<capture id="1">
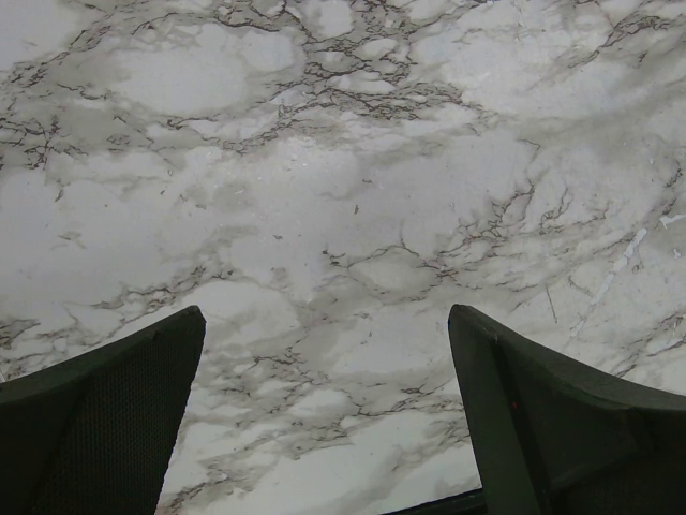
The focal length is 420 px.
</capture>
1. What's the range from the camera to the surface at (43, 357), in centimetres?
29.5 cm
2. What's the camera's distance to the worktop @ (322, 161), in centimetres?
27.3 cm
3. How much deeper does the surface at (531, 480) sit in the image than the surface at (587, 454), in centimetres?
2.0 cm
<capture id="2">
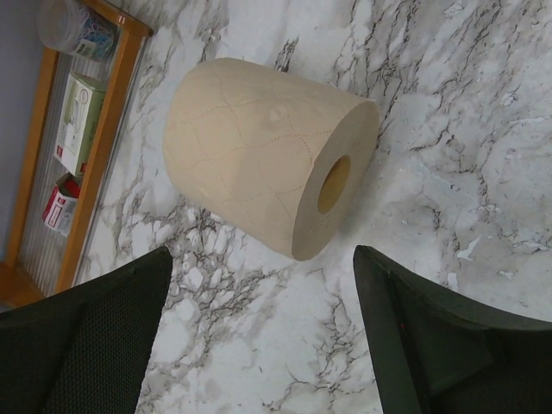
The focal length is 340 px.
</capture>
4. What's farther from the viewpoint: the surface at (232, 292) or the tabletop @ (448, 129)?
The surface at (232, 292)
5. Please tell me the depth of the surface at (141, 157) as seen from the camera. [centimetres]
40.4 cm
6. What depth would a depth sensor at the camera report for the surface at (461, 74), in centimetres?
21.7 cm
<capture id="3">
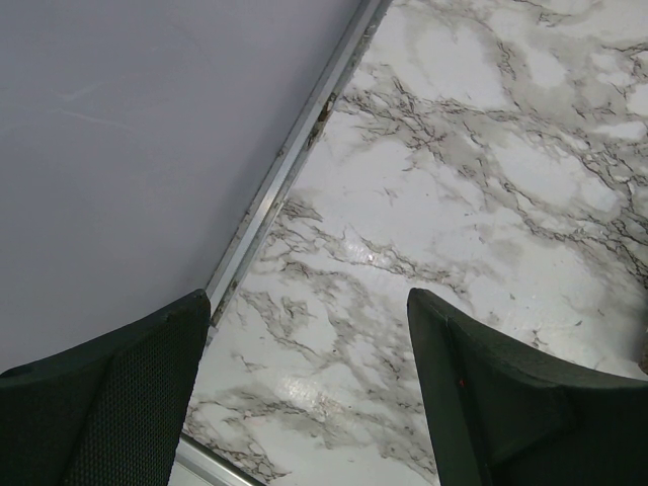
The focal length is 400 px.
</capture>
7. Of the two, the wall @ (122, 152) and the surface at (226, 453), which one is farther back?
The surface at (226, 453)
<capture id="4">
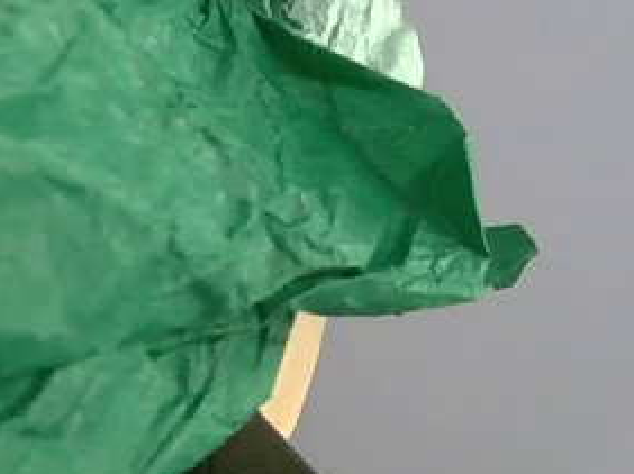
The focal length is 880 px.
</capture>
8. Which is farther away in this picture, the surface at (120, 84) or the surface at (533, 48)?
The surface at (533, 48)
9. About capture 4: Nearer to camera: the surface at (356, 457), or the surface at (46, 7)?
The surface at (46, 7)
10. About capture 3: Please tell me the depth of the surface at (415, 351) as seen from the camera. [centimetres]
14.0 cm
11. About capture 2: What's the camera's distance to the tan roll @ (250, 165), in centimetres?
18.3 cm
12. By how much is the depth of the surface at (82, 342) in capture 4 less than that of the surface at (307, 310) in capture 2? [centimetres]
23.3 cm
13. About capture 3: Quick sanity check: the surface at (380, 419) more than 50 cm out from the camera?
Nope
